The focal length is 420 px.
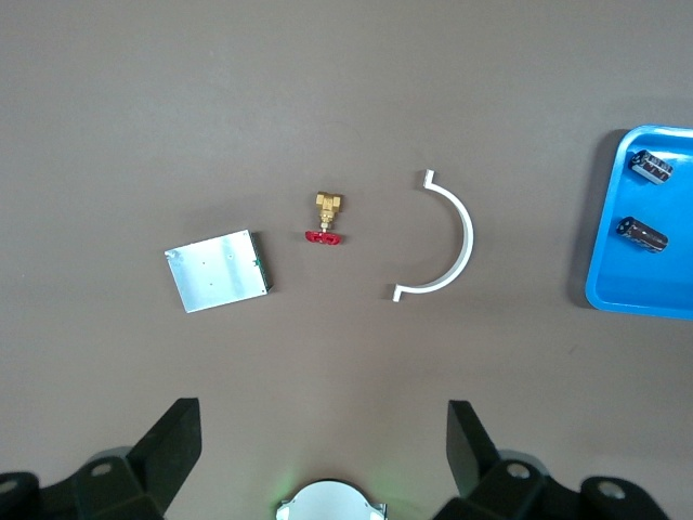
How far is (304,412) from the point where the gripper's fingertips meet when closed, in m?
0.573

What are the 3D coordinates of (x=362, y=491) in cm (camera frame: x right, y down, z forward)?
(2.1, 39.8, 73.2)

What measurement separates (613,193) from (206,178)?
0.582 meters

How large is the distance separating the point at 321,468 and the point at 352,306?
301 millimetres

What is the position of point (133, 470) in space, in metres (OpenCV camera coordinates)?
(-0.058, 0.056, 0.112)

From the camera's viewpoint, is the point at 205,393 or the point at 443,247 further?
the point at 205,393

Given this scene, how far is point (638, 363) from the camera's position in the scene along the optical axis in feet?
2.178

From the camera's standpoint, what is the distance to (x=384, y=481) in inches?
28.59

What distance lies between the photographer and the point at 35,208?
64.2cm

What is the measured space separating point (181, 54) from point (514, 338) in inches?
25.65

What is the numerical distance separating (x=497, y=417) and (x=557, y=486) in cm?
64.7

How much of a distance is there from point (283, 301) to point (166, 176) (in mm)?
258

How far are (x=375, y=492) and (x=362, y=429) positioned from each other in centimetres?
12.7

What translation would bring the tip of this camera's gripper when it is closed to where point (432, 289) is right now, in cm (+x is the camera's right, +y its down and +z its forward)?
(13.3, -2.5, 45.8)

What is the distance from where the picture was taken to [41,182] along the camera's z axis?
2.076 feet

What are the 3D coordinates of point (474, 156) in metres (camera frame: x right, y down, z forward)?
(0.180, -0.156, 0.604)

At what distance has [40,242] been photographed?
0.652m

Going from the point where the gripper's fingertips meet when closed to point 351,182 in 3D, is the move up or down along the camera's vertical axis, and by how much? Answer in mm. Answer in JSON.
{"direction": "up", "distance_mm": 183}

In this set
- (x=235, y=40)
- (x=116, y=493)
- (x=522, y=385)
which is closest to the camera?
(x=116, y=493)

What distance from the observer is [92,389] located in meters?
0.706

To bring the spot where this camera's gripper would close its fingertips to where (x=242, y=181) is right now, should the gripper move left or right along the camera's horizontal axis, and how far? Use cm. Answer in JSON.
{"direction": "left", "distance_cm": 15.0}

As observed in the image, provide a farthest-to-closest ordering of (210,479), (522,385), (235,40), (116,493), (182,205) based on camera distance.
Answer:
(210,479) > (522,385) > (182,205) > (235,40) > (116,493)

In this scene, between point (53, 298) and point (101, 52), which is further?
point (53, 298)

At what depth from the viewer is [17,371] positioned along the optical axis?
70.2cm

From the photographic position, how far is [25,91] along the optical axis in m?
0.605

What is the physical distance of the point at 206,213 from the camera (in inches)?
24.99
